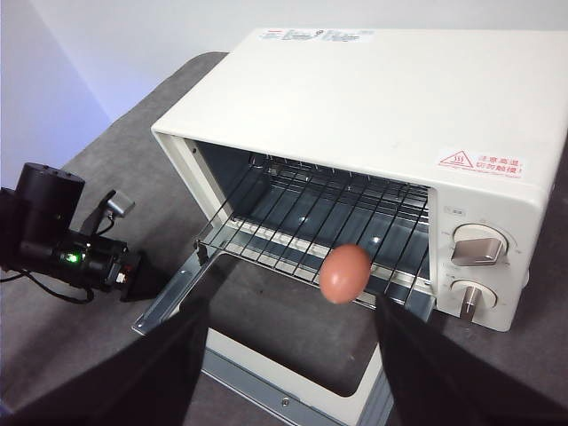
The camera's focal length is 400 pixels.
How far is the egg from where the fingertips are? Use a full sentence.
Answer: The egg is located 24.7cm from the end effector's fingertips.
